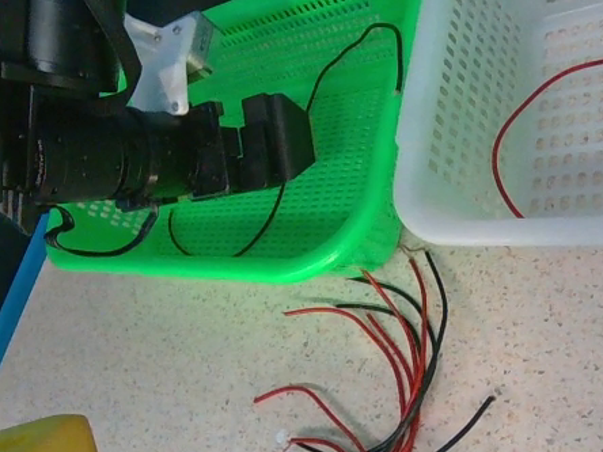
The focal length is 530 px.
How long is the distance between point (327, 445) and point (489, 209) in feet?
0.619

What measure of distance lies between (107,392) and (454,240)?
412 millimetres

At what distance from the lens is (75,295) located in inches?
25.07

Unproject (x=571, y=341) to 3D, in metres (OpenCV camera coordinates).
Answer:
(0.159, 0.068, 0.299)

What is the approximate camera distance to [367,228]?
1.013ft

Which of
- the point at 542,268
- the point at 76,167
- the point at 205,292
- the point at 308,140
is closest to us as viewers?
the point at 76,167

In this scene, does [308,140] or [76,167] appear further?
[308,140]

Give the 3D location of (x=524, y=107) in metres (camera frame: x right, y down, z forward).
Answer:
(0.148, -0.078, 0.344)

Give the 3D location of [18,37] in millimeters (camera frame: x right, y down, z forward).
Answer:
(-130, -87, 256)

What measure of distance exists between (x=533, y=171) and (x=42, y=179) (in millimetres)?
297

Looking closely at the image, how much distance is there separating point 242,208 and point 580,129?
0.302 meters

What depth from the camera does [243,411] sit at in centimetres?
42.1

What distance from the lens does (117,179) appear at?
315mm

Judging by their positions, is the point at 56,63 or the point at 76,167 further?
the point at 76,167

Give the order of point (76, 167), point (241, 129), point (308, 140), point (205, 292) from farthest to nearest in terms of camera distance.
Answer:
point (205, 292)
point (308, 140)
point (241, 129)
point (76, 167)

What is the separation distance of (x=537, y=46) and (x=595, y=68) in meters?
0.047

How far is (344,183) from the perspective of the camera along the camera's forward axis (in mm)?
453

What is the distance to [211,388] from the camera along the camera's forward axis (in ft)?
1.480

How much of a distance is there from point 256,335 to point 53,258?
0.671 feet

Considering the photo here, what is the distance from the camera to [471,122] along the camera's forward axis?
1.081ft

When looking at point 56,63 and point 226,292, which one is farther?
point 226,292

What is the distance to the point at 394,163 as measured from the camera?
320 millimetres

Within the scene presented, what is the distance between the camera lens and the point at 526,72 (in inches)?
14.76
